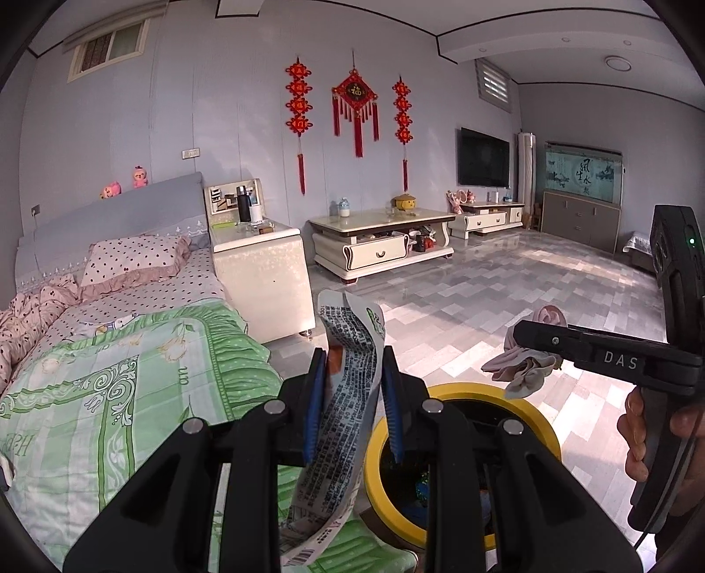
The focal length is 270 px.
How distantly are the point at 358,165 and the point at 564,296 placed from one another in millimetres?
2297

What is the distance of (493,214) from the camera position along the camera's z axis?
353.1cm

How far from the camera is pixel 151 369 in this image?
47.7 centimetres

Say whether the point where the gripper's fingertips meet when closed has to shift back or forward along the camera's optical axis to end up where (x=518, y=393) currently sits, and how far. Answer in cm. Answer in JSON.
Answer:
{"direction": "forward", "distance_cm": 2.3}

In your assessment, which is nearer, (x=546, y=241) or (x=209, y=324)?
(x=209, y=324)

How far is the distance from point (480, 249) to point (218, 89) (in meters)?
3.199

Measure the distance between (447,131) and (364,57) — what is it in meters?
1.495

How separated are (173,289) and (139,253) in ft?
1.696

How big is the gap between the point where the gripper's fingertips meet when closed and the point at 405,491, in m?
0.416

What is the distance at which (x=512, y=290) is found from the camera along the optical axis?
1889mm

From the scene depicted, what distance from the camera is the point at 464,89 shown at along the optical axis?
2.953m

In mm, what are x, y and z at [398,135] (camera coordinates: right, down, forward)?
(506, -1698, 2700)

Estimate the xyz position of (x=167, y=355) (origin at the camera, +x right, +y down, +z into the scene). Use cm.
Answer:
(-44.8, 16.5, 52.2)

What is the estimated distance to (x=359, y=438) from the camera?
92 mm

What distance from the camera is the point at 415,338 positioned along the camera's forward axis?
1438mm

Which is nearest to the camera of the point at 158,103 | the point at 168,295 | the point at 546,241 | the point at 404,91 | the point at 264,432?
the point at 264,432

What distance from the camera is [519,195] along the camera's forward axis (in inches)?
164.04

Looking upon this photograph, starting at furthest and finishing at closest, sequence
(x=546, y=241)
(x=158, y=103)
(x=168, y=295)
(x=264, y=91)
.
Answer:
1. (x=546, y=241)
2. (x=264, y=91)
3. (x=158, y=103)
4. (x=168, y=295)

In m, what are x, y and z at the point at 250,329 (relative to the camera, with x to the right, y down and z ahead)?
(-0.532, 0.218, 1.304)

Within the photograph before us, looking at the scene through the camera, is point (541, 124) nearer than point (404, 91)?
No

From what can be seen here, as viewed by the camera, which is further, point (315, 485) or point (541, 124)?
point (541, 124)

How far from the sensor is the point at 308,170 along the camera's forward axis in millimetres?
2343

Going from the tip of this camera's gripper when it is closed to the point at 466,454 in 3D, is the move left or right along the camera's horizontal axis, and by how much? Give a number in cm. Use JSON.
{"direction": "right", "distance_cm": 3.0}

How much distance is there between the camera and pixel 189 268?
1.331 metres

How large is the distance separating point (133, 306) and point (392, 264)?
191.7 centimetres

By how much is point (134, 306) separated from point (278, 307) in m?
0.751

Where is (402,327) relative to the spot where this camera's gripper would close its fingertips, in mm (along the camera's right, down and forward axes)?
(284, 203, 1417)
